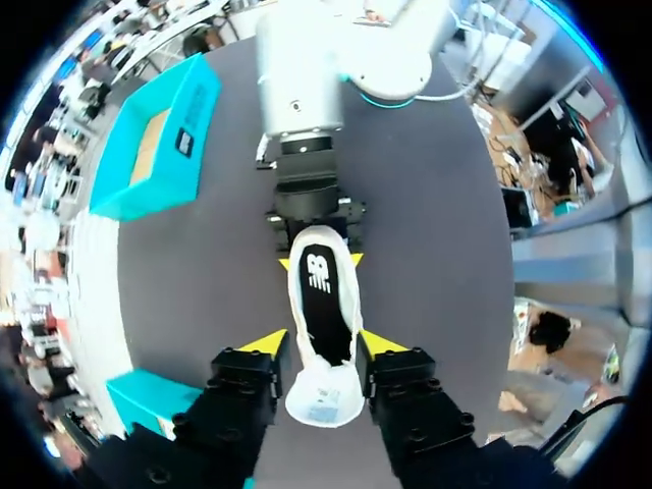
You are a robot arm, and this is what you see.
At what distance from the camera does pixel (456, 280) appear? No need to be exact.
13 inches or so.
If you stretched a string from pixel (450, 172) straight to pixel (250, 248), how long would it be? No need to be exact.
Estimated: 16 inches.
i need the depth for pixel (450, 172)
No need to be exact.
14 inches.
What's the distance to pixel (214, 342) from the camera position? No need to be exact.
Maybe 14 inches.
Please give distance of pixel (238, 248) from pixel (421, 359). No need to be exact.
Roughly 14 inches.
